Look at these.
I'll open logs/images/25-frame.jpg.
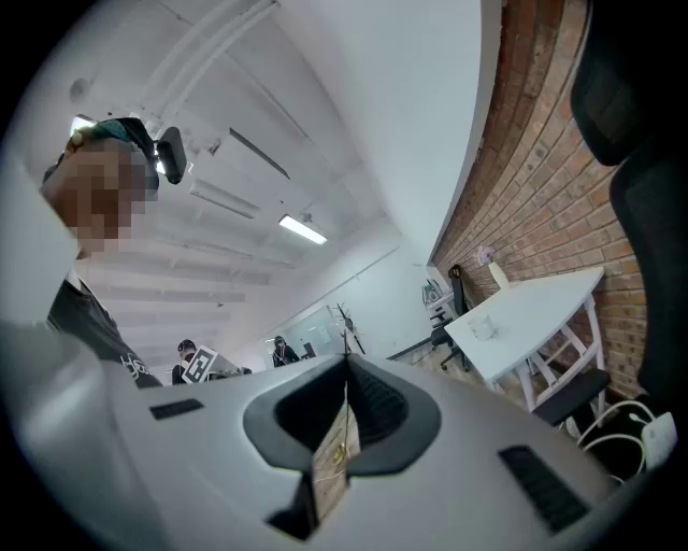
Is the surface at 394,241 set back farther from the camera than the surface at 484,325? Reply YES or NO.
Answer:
YES
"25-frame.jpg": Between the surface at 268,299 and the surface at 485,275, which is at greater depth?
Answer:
surface at 268,299
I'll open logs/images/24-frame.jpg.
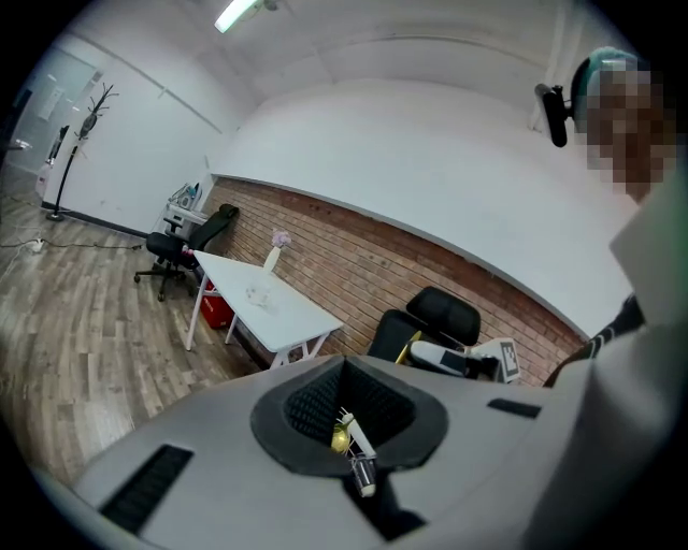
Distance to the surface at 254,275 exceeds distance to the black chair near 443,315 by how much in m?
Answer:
0.29
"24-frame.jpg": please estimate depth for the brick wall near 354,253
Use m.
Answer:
1.08
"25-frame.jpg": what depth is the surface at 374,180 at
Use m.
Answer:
2.52
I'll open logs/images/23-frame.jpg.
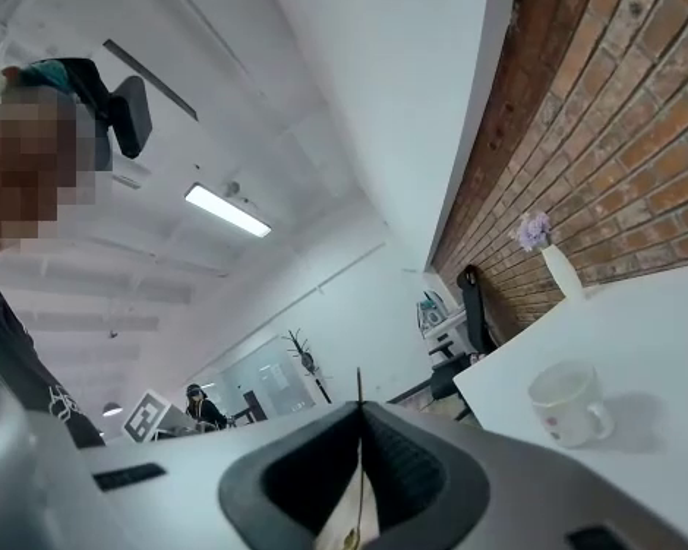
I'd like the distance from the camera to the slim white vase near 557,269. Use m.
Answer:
0.55
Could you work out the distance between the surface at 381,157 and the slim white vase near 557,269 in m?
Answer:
1.52
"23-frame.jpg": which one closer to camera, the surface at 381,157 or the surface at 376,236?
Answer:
surface at 381,157
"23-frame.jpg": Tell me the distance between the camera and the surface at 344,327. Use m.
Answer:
3.29
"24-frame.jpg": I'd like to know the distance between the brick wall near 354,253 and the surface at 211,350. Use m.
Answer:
1.39
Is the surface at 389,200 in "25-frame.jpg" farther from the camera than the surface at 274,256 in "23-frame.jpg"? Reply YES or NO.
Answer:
NO
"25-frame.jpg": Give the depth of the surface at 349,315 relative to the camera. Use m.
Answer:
3.91
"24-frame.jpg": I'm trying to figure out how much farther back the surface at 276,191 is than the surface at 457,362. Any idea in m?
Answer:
1.30
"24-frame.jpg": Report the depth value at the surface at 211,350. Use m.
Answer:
1.03
